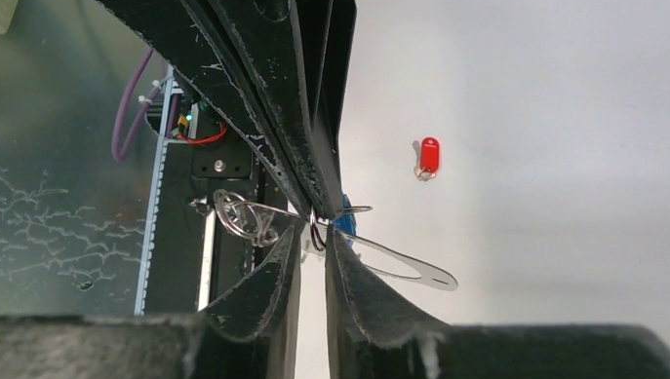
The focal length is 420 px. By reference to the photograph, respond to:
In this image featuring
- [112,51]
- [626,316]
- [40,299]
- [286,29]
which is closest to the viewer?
[286,29]

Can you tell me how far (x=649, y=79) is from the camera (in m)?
0.58

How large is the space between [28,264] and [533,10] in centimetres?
73.9

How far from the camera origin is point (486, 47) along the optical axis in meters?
0.59

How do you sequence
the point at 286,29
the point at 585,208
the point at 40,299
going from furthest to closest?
the point at 585,208
the point at 40,299
the point at 286,29

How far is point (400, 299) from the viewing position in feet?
0.29

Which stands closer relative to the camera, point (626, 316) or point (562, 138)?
point (626, 316)

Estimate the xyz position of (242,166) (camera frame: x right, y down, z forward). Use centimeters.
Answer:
(-11.2, -2.8, 50.3)

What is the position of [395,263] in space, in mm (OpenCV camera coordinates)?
(69, 85, 486)

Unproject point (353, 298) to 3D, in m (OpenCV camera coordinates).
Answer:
(0.004, 0.023, 0.087)

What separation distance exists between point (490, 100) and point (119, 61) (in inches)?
19.65

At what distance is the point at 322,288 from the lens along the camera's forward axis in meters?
0.47

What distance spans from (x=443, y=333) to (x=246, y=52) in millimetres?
88

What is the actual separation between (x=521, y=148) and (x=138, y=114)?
1.603 ft

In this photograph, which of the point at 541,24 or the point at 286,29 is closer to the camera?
the point at 286,29

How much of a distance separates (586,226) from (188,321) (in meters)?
0.57

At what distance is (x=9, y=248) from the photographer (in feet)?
1.51

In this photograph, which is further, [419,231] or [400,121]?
[400,121]

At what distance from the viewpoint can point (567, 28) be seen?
1.993ft

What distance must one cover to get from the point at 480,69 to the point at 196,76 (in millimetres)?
541

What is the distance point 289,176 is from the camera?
0.435 ft

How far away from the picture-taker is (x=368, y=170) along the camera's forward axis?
0.52m

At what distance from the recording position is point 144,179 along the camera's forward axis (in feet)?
1.64
